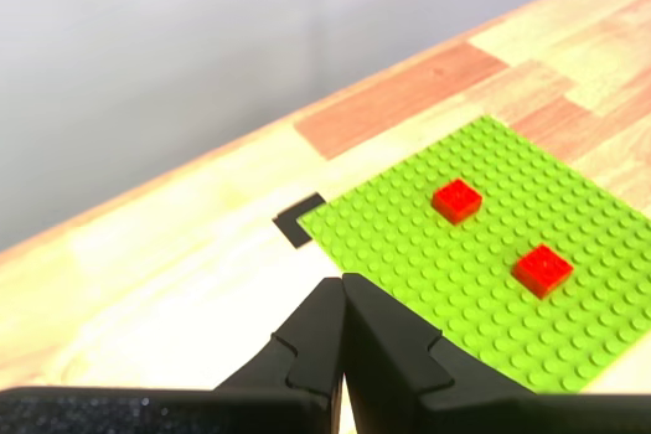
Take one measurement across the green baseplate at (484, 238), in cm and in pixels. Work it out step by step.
Real span ≈ 25.5 cm
Endpoints: (381, 172), (638, 336)
Span in pixels = √((638 - 381)² + (336 - 172)²) = 305 px
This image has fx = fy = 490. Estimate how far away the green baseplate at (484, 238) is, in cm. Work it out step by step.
Distance = focal length · real span / span in pixels = 490 · 25.5 / 305 = 41.0 cm
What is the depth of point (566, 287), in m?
0.397
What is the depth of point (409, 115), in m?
0.564
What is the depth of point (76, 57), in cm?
91.1
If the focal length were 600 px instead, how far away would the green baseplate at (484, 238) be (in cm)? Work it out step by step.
Distance = focal length · real span / span in pixels = 600 · 25.5 / 305 = 50.2 cm
